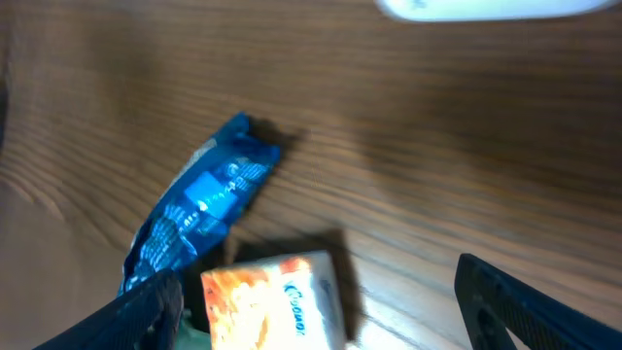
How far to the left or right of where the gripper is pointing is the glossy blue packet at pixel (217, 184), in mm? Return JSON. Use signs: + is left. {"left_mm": 47}
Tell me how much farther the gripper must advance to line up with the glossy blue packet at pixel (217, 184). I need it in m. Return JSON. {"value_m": 0.073}
